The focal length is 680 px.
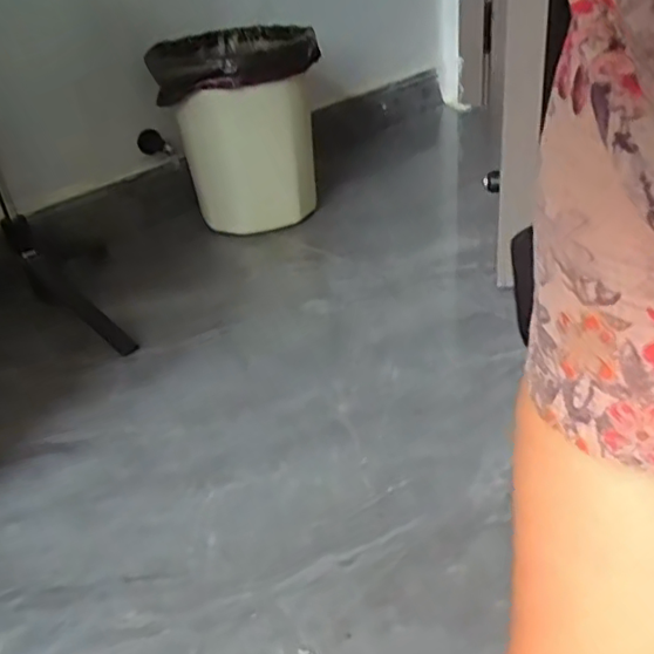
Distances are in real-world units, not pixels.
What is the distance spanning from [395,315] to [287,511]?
1.183 ft

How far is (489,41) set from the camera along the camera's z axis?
1.562 meters

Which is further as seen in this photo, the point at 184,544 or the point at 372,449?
the point at 372,449

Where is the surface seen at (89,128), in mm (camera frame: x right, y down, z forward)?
(-366, -306, 1046)

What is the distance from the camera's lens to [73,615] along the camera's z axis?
0.566m

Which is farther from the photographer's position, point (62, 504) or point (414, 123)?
point (414, 123)

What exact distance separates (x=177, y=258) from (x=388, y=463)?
1.867 ft

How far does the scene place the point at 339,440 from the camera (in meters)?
0.726

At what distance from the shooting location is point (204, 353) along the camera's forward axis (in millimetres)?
888

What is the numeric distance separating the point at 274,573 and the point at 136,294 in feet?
1.842

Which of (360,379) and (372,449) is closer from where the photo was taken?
(372,449)

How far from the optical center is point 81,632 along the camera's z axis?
1.804 ft

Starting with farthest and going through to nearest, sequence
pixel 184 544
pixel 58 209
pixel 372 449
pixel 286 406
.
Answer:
pixel 58 209 > pixel 286 406 > pixel 372 449 > pixel 184 544

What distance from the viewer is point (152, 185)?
4.108 feet

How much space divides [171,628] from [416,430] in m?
0.312

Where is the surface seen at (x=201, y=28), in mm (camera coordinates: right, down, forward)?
(-216, -511, 1164)

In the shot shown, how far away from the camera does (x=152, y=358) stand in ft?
2.908

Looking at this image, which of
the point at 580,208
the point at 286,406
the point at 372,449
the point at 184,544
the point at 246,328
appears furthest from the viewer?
the point at 246,328

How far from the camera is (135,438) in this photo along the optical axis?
2.434 ft

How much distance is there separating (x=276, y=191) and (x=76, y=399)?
50.9 centimetres

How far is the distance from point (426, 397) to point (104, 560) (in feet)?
1.221

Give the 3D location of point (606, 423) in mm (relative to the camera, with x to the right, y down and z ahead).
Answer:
(84, 29, 204)

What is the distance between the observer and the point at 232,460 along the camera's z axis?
0.718m
